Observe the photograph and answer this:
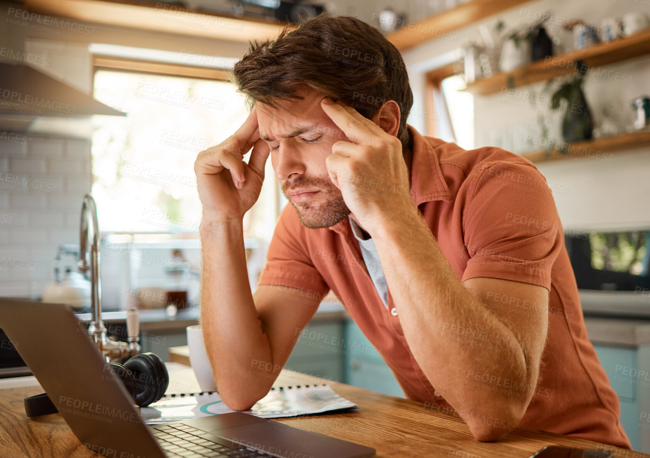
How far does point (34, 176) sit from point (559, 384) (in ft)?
11.5

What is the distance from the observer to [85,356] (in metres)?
0.63

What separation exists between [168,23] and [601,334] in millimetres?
3112

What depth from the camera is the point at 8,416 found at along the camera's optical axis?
3.17 ft

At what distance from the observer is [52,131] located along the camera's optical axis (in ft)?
11.7

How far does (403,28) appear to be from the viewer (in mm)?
3826

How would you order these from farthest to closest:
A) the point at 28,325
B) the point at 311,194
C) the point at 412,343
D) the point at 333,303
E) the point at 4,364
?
the point at 333,303 → the point at 4,364 → the point at 311,194 → the point at 412,343 → the point at 28,325

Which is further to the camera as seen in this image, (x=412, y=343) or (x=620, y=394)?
(x=620, y=394)

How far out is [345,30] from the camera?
3.82ft

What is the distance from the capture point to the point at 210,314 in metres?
1.20

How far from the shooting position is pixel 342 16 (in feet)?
3.99

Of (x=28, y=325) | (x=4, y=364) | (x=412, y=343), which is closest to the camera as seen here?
(x=28, y=325)

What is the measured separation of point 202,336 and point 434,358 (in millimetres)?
577

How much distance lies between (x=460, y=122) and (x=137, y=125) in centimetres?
227

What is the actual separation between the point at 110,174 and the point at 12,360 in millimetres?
2192

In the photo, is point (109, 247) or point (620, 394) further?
point (109, 247)

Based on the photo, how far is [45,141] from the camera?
367 centimetres

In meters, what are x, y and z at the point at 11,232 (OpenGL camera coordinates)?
(-1.99, -0.02, -3.56)

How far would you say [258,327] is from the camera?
119cm

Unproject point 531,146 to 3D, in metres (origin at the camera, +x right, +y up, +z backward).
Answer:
(1.15, 0.46, -3.13)

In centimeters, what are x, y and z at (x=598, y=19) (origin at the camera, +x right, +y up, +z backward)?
(141, 107, -290)

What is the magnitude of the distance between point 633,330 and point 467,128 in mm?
2259
